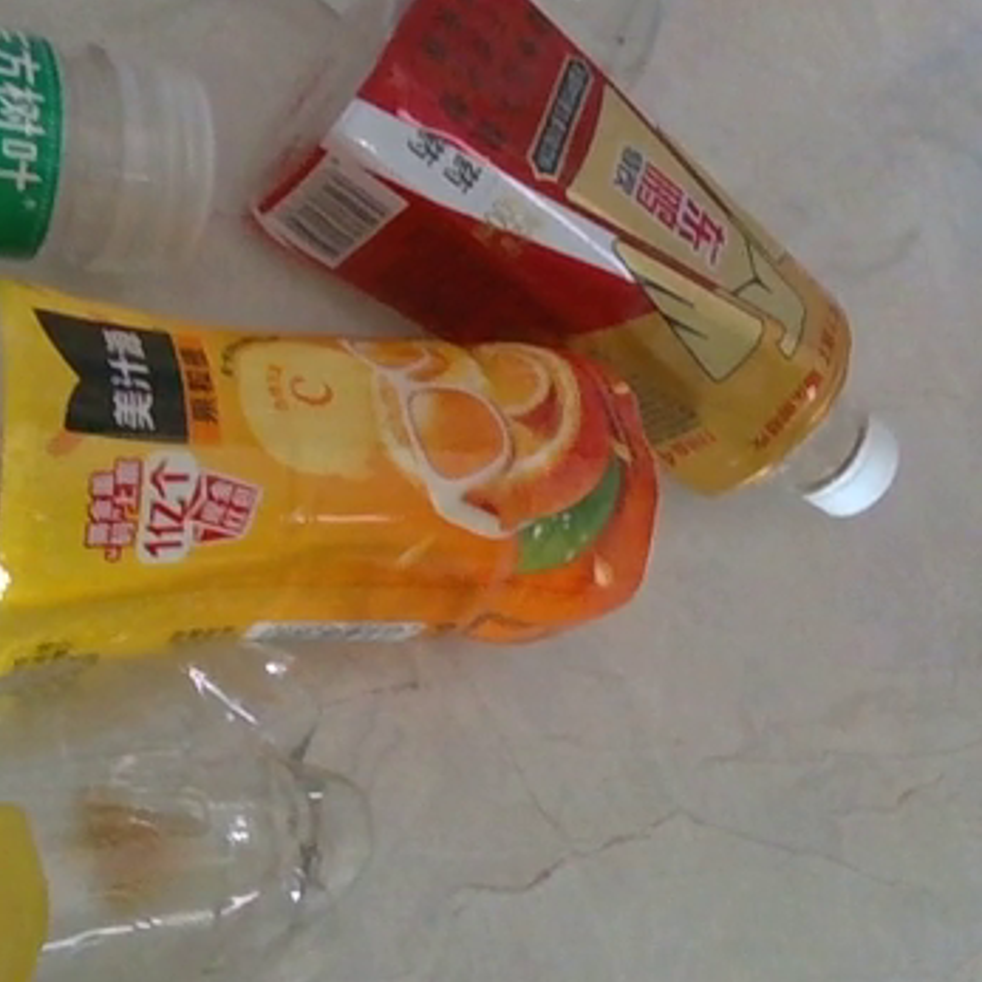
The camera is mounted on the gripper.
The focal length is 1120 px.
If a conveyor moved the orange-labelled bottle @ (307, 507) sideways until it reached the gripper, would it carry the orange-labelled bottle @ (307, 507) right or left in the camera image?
right

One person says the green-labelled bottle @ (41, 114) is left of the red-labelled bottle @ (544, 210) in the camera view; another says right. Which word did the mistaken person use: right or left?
right

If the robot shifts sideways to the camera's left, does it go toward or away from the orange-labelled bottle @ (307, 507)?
toward

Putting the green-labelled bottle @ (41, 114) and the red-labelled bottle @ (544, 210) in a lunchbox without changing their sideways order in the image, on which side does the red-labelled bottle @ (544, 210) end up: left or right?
right

